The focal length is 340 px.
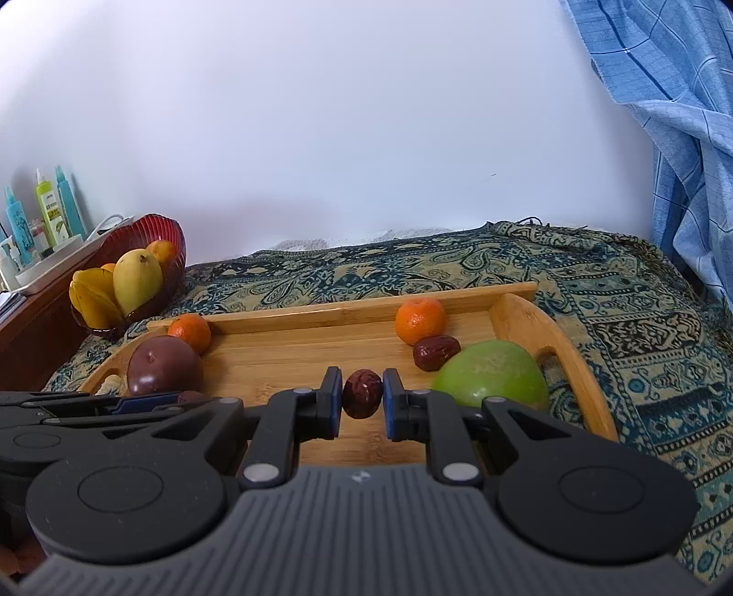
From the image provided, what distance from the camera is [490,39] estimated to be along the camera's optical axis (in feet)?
1.242

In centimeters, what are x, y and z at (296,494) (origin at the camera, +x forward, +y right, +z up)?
(5.0, -1.1, -3.5)

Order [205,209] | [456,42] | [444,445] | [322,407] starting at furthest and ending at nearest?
[205,209]
[456,42]
[322,407]
[444,445]

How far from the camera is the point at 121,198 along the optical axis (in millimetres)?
598

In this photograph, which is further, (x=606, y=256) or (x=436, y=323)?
(x=606, y=256)

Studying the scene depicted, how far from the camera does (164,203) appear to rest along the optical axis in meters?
0.590

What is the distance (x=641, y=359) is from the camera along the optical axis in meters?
0.184

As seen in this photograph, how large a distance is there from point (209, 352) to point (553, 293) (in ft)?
1.042

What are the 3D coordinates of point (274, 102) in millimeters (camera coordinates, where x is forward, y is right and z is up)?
(477, -141, 304)

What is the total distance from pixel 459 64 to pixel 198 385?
0.517 m

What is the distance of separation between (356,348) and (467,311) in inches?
3.61

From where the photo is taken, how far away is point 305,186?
538mm

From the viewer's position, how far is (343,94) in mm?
459

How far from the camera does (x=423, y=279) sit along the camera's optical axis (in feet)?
1.144

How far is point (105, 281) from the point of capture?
1.167ft

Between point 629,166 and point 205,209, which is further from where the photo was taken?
point 205,209

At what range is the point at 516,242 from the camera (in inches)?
15.48

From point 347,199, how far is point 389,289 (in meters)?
0.248

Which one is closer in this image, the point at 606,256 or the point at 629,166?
the point at 606,256

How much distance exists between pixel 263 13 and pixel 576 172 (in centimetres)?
56.8

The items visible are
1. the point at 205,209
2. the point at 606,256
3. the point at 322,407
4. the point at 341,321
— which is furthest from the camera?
the point at 205,209

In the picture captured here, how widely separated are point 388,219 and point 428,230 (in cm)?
6.6

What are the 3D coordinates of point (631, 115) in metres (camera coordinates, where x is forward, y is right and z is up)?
(0.376, 0.447, 0.292)
